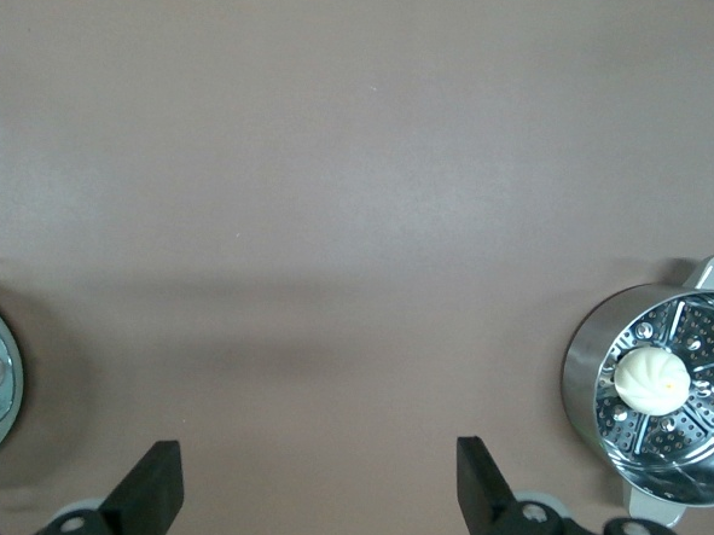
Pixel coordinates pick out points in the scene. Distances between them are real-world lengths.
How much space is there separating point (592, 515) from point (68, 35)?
86.0cm

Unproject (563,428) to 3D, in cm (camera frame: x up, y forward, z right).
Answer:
(-19.8, 57.2, 25.4)

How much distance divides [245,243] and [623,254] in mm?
451

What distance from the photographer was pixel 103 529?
9.9 cm

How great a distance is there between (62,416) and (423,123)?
22.39 inches

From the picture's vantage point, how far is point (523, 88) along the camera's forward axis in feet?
1.79

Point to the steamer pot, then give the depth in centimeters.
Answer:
(586,366), 51.9 centimeters

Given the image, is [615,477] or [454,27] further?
[615,477]

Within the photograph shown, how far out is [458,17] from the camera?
0.54m

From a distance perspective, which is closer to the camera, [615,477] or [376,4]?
[376,4]

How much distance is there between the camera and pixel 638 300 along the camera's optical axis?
20.32 inches

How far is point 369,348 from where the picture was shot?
56.5cm

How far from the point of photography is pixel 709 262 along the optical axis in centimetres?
49.6

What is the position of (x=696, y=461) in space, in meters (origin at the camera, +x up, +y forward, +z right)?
(-0.231, 0.550, 0.402)

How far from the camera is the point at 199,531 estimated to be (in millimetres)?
581

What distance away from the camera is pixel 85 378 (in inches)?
22.38

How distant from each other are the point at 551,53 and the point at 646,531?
565mm
